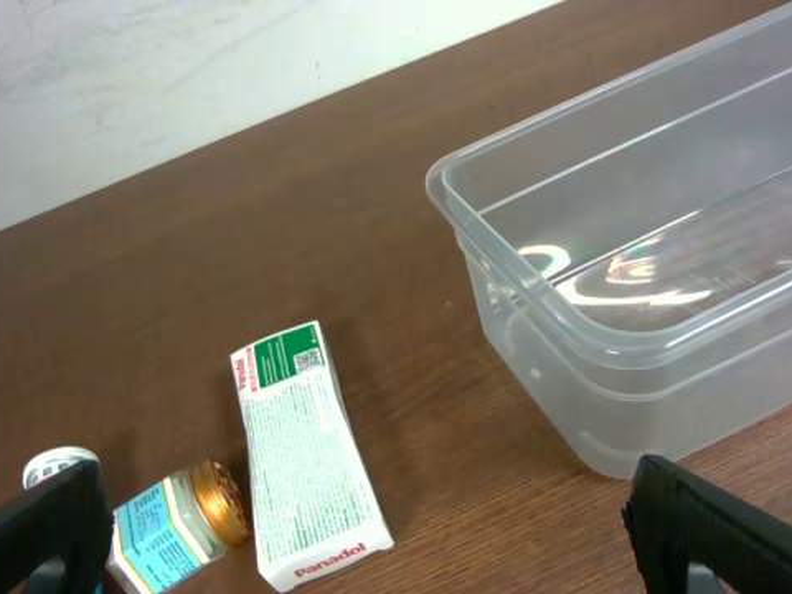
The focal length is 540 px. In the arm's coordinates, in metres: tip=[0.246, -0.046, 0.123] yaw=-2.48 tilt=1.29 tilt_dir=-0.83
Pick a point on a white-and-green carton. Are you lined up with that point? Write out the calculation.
White-and-green carton: at (304, 454)
Going straight down, the gripper lands: below the picture
Offset right in the picture ≈ -0.058 m
Offset up in the picture ≈ 0.075 m
Picture right, in the arm's axes = (cos(yaw), sin(yaw)) = (cos(-2.48), sin(-2.48)) = (-0.789, -0.614)
Picture up, in the arm's axes = (-sin(yaw), cos(yaw)) = (0.614, -0.789)
Move = offset right · picture right + offset up · picture up = -0.058 · (-0.789, -0.614) + 0.075 · (0.614, -0.789) = (0.092, -0.024) m
New position = tip + move = (0.246, -0.046) + (0.092, -0.024) = (0.338, -0.070) m
Length of the move = √(0.092² + (-0.024)²) = 0.095 m
Lined up (within 0.02 m)? 0.095 ≥ 0.02, so no
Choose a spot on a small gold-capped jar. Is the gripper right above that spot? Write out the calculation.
Small gold-capped jar: at (180, 512)
Going straight down, the gripper lands: below the picture
Offset right in the picture ≈ -0.102 m
Offset up in the picture ≈ 0.049 m
Picture right, in the arm's axes = (cos(yaw), sin(yaw)) = (cos(-2.48), sin(-2.48)) = (-0.789, -0.614)
Picture up, in the arm's axes = (-sin(yaw), cos(yaw)) = (0.614, -0.789)
Move = offset right · picture right + offset up · picture up = -0.102 · (-0.789, -0.614) + 0.049 · (0.614, -0.789) = (0.111, 0.024) m
New position = tip + move = (0.246, -0.046) + (0.111, 0.024) = (0.357, -0.022) m
Length of the move = √(0.111² + 0.024²) = 0.114 m
Lined up (within 0.02 m)? 0.114 ≥ 0.02, so no
